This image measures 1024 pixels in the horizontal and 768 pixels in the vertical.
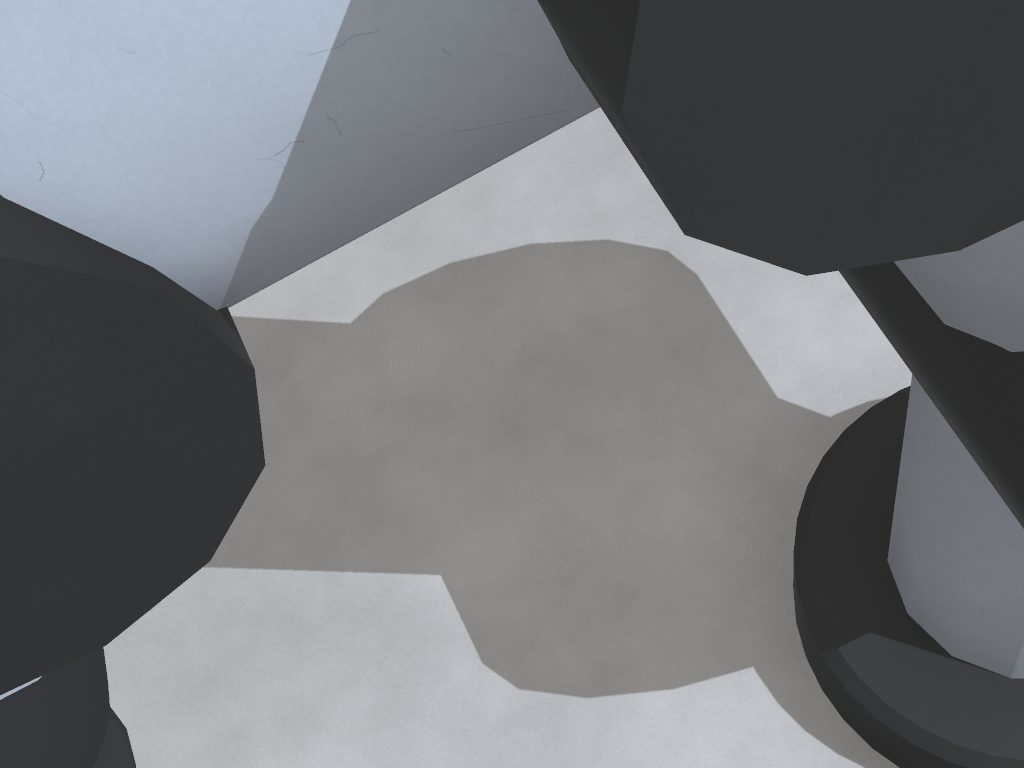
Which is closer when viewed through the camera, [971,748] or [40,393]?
[40,393]

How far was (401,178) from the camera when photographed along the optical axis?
0.592 feet

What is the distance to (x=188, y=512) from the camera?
21.7 cm

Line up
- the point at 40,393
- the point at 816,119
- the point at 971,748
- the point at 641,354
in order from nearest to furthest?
the point at 816,119 → the point at 40,393 → the point at 971,748 → the point at 641,354

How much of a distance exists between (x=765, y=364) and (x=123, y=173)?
0.39m

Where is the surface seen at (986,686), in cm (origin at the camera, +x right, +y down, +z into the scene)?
(13.1, 8.4, 43.9)

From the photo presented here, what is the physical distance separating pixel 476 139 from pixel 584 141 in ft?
1.41

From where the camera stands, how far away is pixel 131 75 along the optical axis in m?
0.16

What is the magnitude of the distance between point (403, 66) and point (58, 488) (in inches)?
2.94

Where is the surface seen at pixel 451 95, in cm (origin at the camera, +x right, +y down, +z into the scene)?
(-0.6, -3.0, 16.7)

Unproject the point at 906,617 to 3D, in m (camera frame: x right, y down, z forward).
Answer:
(0.113, 0.067, 0.453)

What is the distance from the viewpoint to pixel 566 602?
20.01 inches

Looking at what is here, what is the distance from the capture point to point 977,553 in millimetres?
385

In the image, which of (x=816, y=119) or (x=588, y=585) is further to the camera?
(x=588, y=585)

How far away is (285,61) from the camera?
16.2 centimetres

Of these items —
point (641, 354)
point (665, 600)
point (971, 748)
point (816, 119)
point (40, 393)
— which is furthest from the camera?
point (641, 354)

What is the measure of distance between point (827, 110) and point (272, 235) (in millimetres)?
68

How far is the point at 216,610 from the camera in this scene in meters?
0.53

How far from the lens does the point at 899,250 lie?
175mm

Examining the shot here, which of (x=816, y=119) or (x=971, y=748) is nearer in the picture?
(x=816, y=119)

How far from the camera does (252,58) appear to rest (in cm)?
16.1

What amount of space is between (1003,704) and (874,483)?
7.5 cm

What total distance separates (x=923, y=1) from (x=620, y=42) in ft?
0.10
